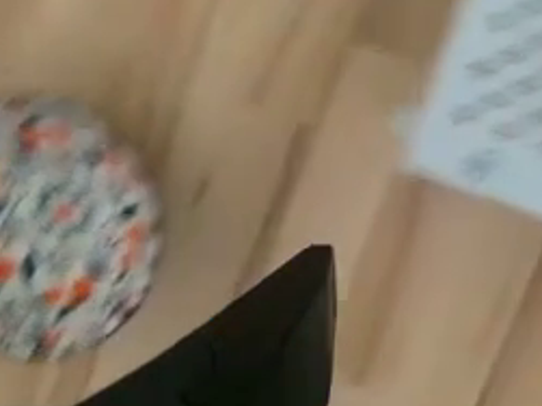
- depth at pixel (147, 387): 2.6 inches
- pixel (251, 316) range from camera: 3.2 inches
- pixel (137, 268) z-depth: 13.2 inches
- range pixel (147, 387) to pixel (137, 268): 10.8 inches
